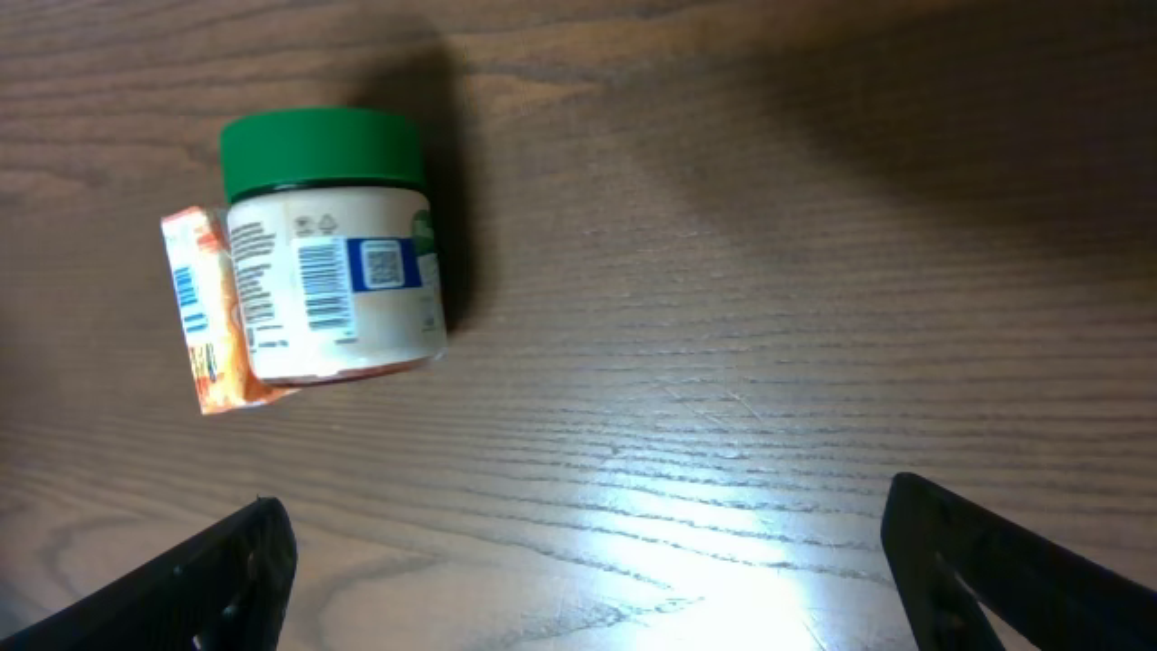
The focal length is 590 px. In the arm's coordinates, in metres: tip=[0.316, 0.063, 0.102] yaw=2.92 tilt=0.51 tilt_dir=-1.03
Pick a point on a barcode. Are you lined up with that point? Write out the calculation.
Barcode: pixel (322, 264)
Where the gripper would land: (696, 402)
Offset right in the picture ≈ -0.102 m
Offset up in the picture ≈ 0.047 m
Picture right, in the arm's axes = (cos(yaw), sin(yaw)) = (cos(2.92), sin(2.92)) = (-0.976, 0.220)
Picture up, in the arm's axes = (-sin(yaw), cos(yaw)) = (-0.220, -0.976)
Move = offset right * picture right + offset up * picture up = -0.102 * (-0.976, 0.220) + 0.047 * (-0.220, -0.976) = (0.089, -0.068) m
Goal = tip + move = (0.316, 0.063) + (0.089, -0.068) = (0.405, -0.005) m
Distance to move = sqrt(0.089^2 + (-0.068)^2) = 0.112 m
Lined up (within 0.02 m)? 0.112 >= 0.02, so no
